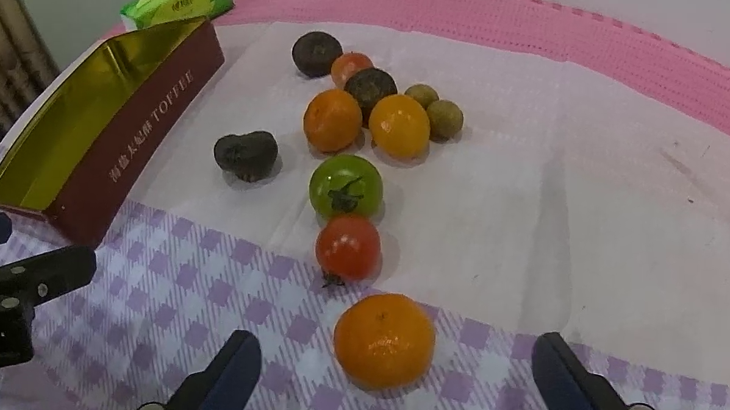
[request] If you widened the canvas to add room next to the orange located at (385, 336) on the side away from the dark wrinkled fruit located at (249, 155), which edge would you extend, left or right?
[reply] right
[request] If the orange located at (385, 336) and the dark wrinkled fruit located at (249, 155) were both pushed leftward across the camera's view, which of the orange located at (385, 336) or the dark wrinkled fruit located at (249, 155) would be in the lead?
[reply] the dark wrinkled fruit
